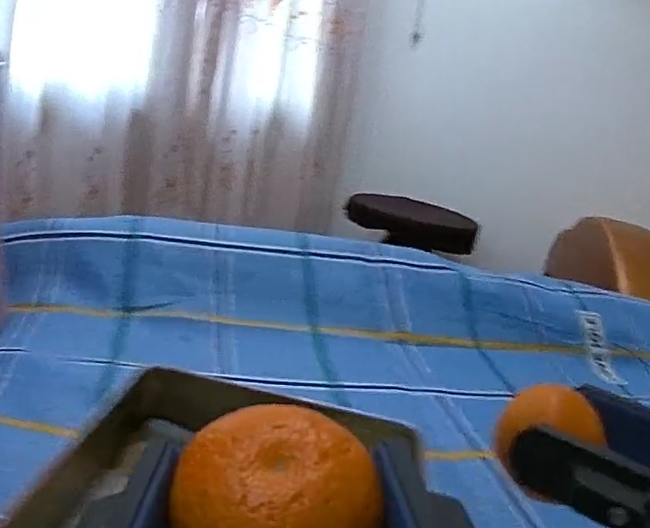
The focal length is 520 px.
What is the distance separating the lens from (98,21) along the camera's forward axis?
1.091 meters

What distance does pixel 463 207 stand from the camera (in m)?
2.605

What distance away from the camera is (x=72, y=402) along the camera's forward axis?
0.901 ft

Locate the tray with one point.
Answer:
(87, 488)

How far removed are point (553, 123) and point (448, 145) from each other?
57.1 centimetres

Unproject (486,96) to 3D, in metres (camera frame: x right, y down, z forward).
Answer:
(0.827, -0.864, 2.459)

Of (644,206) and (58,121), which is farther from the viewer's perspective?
(644,206)

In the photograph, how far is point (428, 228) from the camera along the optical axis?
2.145 meters

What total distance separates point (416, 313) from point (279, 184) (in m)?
1.809

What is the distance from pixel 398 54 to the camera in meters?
2.554

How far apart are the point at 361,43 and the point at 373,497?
2.677 m

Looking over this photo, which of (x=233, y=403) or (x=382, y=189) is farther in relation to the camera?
(x=382, y=189)

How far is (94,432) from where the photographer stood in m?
0.199

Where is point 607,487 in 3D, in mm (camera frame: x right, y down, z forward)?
(73, 54, 108)

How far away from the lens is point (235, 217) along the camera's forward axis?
1.926 metres

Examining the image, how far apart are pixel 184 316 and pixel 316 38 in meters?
2.028

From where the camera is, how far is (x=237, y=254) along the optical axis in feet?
1.492

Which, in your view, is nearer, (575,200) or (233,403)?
(233,403)
